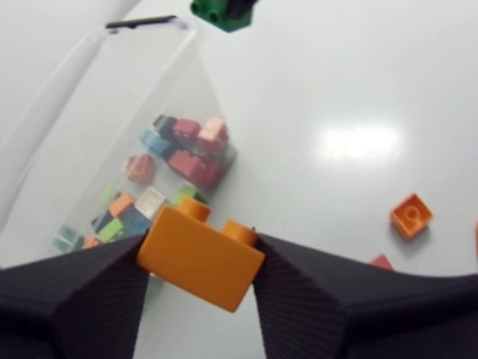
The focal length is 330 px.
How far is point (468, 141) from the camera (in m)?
0.265
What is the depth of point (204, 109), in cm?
31.9
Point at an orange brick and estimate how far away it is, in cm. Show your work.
Pixel: (204, 259)
Edges: (152, 225), (252, 278)
Span in the image = sqrt((252 - 152)**2 + (278 - 225)**2) = 113 px
True span ~ 3.1 cm
Distance = focal length * true span / span in the image = 330 * 3.1 / 113 = 9.1 cm
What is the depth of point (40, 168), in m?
0.354
